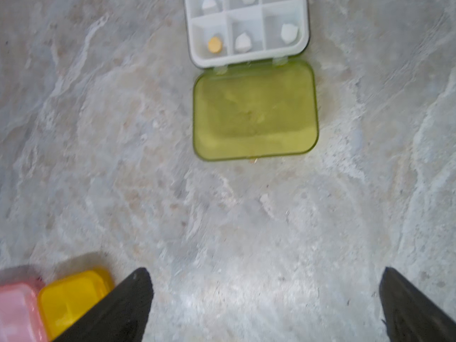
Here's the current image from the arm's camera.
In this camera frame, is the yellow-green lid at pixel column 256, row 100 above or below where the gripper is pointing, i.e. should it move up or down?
That's a move up.
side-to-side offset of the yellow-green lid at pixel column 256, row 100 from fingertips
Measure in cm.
0.6 cm to the left, roughly.
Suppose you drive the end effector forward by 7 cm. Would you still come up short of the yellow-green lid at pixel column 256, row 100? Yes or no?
yes
